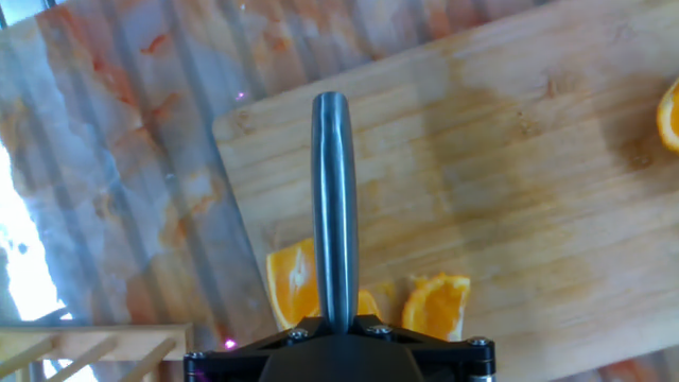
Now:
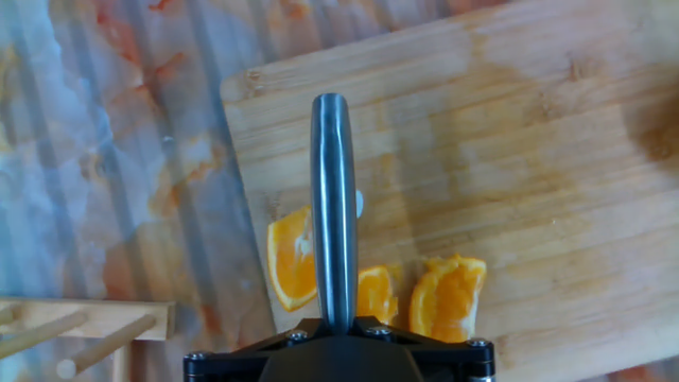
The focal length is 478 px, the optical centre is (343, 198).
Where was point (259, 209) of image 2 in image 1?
[257, 239]
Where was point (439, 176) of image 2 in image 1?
[424, 198]
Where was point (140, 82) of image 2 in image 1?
[139, 123]
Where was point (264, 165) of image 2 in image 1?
[260, 197]
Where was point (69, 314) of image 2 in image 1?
[100, 342]
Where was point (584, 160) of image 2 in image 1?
[563, 174]
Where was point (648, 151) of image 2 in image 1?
[628, 161]
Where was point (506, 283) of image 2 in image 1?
[492, 294]
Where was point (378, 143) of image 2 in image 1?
[364, 171]
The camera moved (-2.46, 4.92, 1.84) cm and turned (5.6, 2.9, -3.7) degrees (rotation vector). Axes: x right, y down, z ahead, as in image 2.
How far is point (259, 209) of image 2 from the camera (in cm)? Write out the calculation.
Match in image 1: (257, 239)
Lens distortion: small
With the camera's turn undone = (257, 239) rotated by (-5.6, -2.9, 3.7) degrees = (226, 281)
Disparity in y = 281 - 209 = 72 px
Pixels from centre = 281 - 198 = 83 px
Depth = (focal length * move down - pixels from centre * move ahead) / disparity = (478 * 4.92 - 83 * 1.84) / 72 = (2351.76 - 152.72) / 72 = 2199.04 / 72 = 30.5 cm
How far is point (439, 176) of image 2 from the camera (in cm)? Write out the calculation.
Match in image 1: (424, 198)
Lens distortion: small
With the camera's turn undone = (424, 198) rotated by (-5.6, -2.9, 3.7) degrees = (398, 249)
Disparity in y = 249 - 176 = 73 px
Pixels from centre = 249 - 198 = 51 px
Depth = (focal length * move down - pixels from centre * move ahead) / disparity = (478 * 4.92 - 51 * 1.84) / 73 = (2351.76 - 93.84) / 73 = 2257.92 / 73 = 30.9 cm
